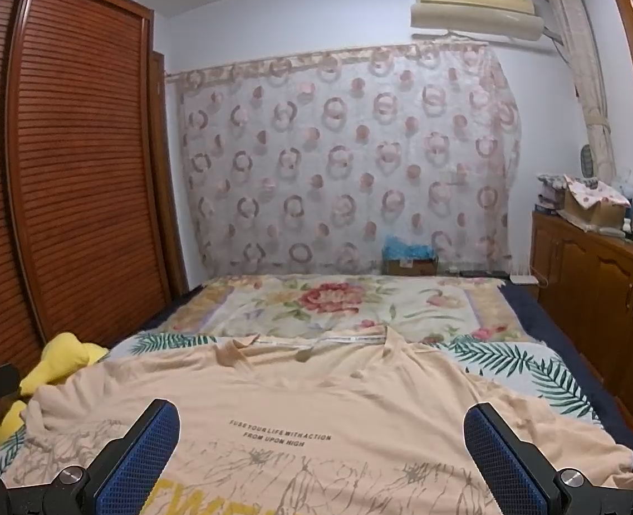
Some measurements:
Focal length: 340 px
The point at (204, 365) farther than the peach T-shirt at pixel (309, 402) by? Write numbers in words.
Eight centimetres
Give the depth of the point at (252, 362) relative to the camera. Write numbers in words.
Forty-two centimetres
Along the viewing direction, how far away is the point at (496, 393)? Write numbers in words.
Thirty-one centimetres
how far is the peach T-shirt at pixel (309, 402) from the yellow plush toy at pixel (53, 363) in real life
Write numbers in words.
Fifty-eight centimetres
